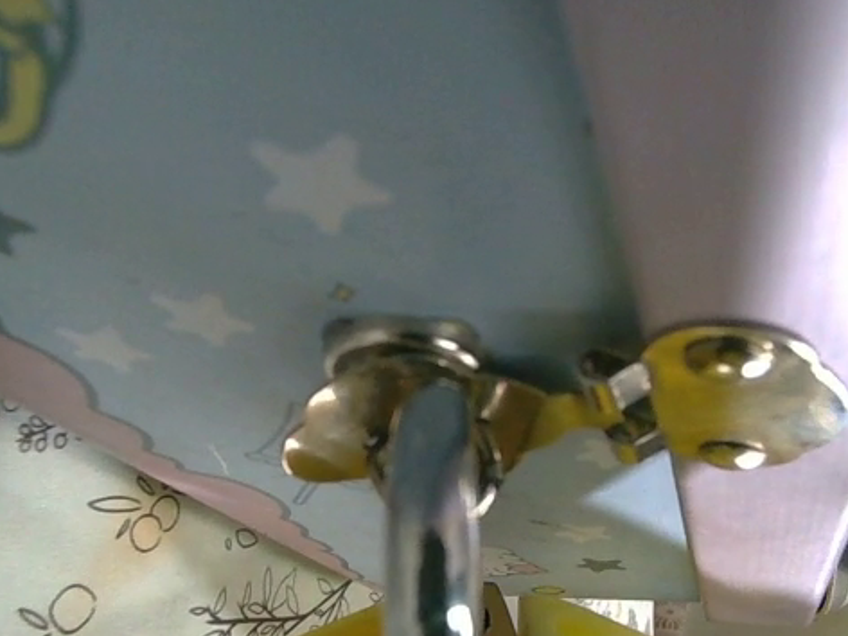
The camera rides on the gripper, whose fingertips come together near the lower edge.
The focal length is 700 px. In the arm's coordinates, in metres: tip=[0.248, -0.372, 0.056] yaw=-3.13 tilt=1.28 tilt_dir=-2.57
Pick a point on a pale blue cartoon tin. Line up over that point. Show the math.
Pale blue cartoon tin: pixel (241, 162)
Going straight down, the gripper lands at: (238, 612)
Error right in the image ~ -0.058 m
Error up in the image ~ 0.043 m
Image right, in the arm's axes = (cos(yaw), sin(yaw)) = (cos(-3.13), sin(-3.13)) = (-1.000, -0.012)
Image up, in the arm's axes = (-sin(yaw), cos(yaw)) = (0.012, -1.000)
Move = error right * image right + error up * image up = -0.058 * (-1.000, -0.012) + 0.043 * (0.012, -1.000) = (0.059, -0.042) m
Target = tip + move = (0.248, -0.372) + (0.059, -0.042) = (0.307, -0.414) m
Length of the move = sqrt(0.059**2 + (-0.042)**2) = 0.072 m
Already lined up (within 0.02 m)? 0.072 >= 0.02, so no
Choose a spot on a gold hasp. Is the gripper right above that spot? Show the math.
Gold hasp: pixel (672, 387)
Going straight down, the gripper lands at: (238, 612)
Error right in the image ~ -0.040 m (measured parallel to the ground, though from here the point appears right of the landing spot)
Error up in the image ~ 0.029 m
Image right, in the arm's axes = (cos(yaw), sin(yaw)) = (cos(-3.13), sin(-3.13)) = (-1.000, -0.012)
Image up, in the arm's axes = (-sin(yaw), cos(yaw)) = (0.012, -1.000)
Move = error right * image right + error up * image up = -0.040 * (-1.000, -0.012) + 0.029 * (0.012, -1.000) = (0.040, -0.029) m
Target = tip + move = (0.248, -0.372) + (0.040, -0.029) = (0.288, -0.401) m
Length of the move = sqrt(0.040**2 + (-0.029)**2) = 0.049 m
Lined up (within 0.02 m)? 0.049 >= 0.02, so no
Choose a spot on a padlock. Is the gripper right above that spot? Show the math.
Padlock: pixel (430, 557)
Going straight down, the gripper lands at: (238, 612)
Error right in the image ~ -0.046 m (measured parallel to the ground, though from here the point appears right of the landing spot)
Error up in the image ~ 0.019 m
Image right, in the arm's axes = (cos(yaw), sin(yaw)) = (cos(-3.13), sin(-3.13)) = (-1.000, -0.012)
Image up, in the arm's axes = (-sin(yaw), cos(yaw)) = (0.012, -1.000)
Move = error right * image right + error up * image up = -0.046 * (-1.000, -0.012) + 0.019 * (0.012, -1.000) = (0.046, -0.018) m
Target = tip + move = (0.248, -0.372) + (0.046, -0.018) = (0.294, -0.390) m
Length of the move = sqrt(0.046**2 + (-0.018)**2) = 0.049 m
Lined up (within 0.02 m)? 0.049 >= 0.02, so no
